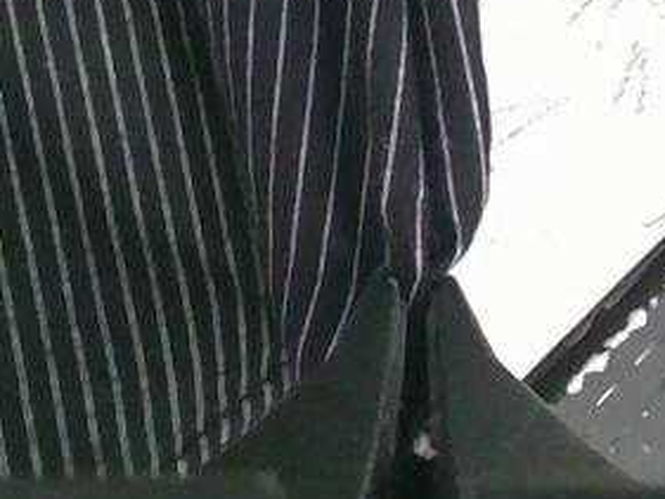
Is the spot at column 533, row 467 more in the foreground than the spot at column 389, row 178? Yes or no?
yes
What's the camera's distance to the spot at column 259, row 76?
0.152 metres
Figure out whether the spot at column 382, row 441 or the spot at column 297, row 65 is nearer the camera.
the spot at column 382, row 441
